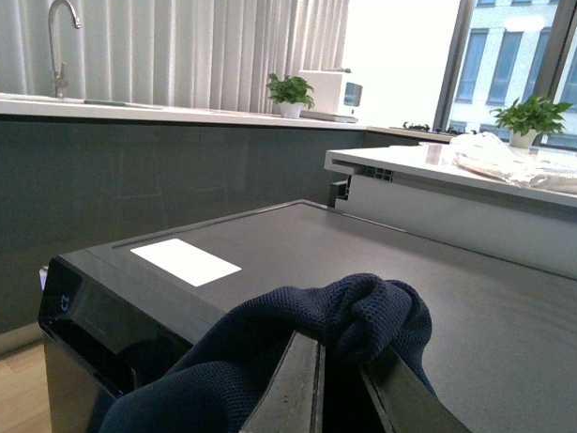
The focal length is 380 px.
- In this picture, how far from the camera is the crumpled white cloth at <513, 156>? Measure in cm.
- 78.0cm
- At what distance from the camera does the clothes at <363, 306> appear? Measure in cm.
- 7.9cm
- Distance from the surface at <119, 317> to the blank white rectangular label at <186, 262>? Measure in cm.
- 11.5cm
- Depth of the surface at <478, 288> from the viewer? Measure in cm.
- 51.4cm
- How far off is the blank white rectangular label at <186, 262> from whoever took this picture? Measure in cm.
- 47.0cm
- Which of the surface at <493, 286> and the surface at <172, 265> is at the greater distance from the camera?
- the surface at <493, 286>
- Which one is closer to the lens, the surface at <243, 331> or the surface at <470, 406>, in this image?
- the surface at <243, 331>
- I'd like to know the distance between the surface at <493, 286> and the clothes at <363, 306>. Measure in cm.
- 53.3cm
